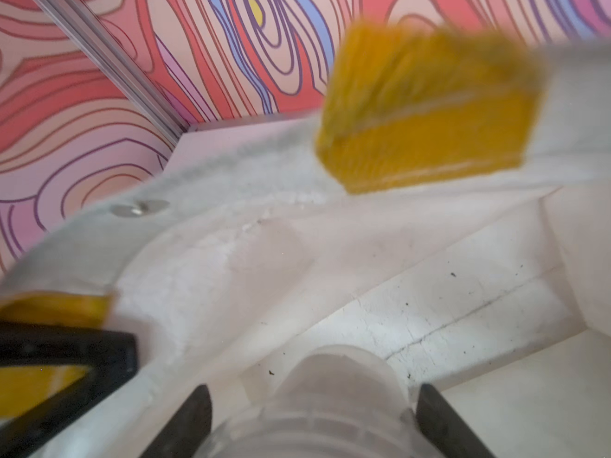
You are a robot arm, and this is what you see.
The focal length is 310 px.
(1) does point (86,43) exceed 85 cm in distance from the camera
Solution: no
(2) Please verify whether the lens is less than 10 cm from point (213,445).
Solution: yes
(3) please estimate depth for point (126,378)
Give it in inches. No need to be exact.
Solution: Roughly 5 in from the viewpoint.
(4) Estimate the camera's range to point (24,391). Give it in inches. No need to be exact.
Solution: Roughly 4 in from the viewpoint.
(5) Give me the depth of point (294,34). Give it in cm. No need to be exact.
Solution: Close to 41 cm.
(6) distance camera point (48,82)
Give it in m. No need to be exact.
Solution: Approximately 0.46 m.
